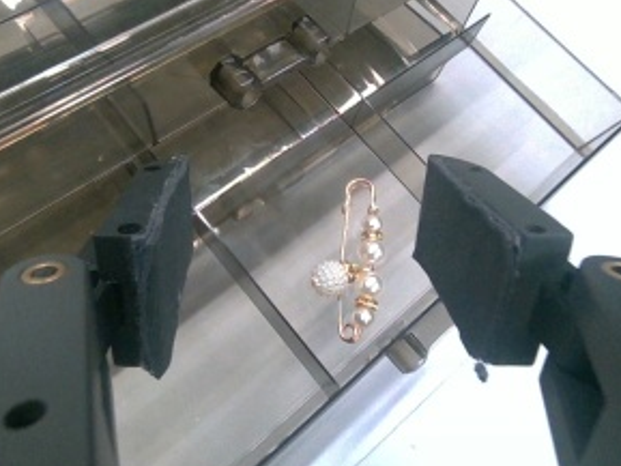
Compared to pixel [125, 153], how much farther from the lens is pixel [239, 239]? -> Approximately 74 mm
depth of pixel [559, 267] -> Approximately 81 mm
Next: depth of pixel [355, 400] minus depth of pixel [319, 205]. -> Approximately -31 mm
